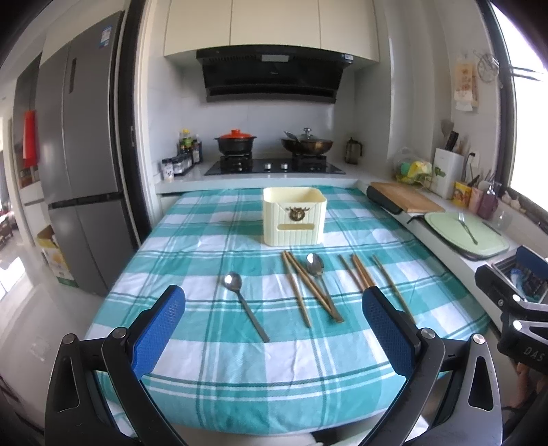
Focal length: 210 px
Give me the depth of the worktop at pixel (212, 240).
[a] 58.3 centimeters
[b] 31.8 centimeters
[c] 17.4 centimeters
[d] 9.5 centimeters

a

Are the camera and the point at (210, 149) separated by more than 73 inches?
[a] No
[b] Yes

a

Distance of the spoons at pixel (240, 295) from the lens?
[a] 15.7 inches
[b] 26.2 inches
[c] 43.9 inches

a

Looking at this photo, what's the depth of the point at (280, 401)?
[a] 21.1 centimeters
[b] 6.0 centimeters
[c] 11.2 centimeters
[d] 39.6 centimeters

a

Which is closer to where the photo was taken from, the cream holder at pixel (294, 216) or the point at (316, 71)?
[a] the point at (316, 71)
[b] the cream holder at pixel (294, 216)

b

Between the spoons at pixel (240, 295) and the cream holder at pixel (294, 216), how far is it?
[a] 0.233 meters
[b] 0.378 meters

a

